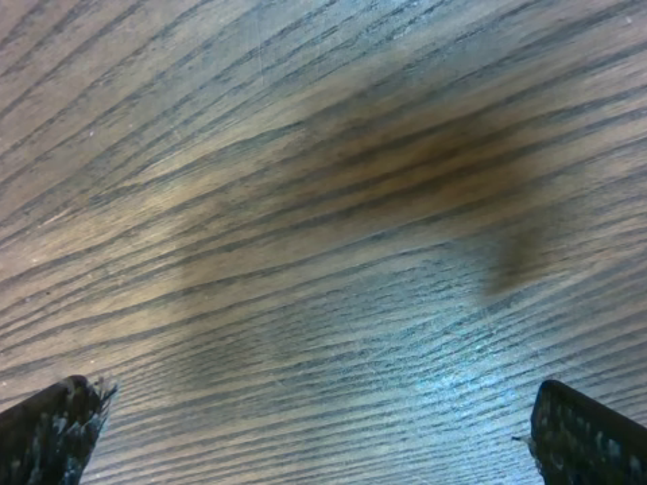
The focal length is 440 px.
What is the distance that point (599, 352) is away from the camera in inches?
4.76

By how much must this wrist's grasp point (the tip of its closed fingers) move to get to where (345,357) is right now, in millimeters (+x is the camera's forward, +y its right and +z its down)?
(39, 7, 1)

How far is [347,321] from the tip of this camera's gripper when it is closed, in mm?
38

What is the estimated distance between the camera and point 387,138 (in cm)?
11.2

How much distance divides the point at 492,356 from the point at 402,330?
0.03m

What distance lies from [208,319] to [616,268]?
0.382 ft

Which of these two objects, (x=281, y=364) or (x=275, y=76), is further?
(x=281, y=364)

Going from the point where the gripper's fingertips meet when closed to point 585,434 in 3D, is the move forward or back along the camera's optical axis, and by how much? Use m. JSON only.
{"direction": "back", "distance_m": 0.017}

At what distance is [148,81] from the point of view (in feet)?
0.38

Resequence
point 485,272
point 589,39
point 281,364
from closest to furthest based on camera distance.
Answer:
point 589,39 < point 485,272 < point 281,364

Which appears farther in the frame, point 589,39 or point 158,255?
point 158,255

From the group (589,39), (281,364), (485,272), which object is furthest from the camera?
(281,364)

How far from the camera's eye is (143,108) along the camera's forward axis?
11.9 centimetres

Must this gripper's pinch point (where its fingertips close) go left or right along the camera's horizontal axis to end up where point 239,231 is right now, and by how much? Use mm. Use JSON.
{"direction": "left", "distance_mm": 24}

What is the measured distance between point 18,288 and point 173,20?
103mm

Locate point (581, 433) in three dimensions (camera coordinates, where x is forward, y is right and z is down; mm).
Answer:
(79, 47, 35)

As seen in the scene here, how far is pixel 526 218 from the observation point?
0.11 metres

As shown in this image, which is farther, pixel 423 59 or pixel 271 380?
pixel 271 380

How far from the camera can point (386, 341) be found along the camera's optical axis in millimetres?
130

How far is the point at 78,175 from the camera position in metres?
0.13

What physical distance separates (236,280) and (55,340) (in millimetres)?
73

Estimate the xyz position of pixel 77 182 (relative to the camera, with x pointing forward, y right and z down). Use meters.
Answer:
(0.129, -0.073, -0.018)

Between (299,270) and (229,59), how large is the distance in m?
0.06

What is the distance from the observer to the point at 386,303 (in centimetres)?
12.6

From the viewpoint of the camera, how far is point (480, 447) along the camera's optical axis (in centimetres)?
13.7

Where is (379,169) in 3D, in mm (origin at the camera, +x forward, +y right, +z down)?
(114, 15, -19)
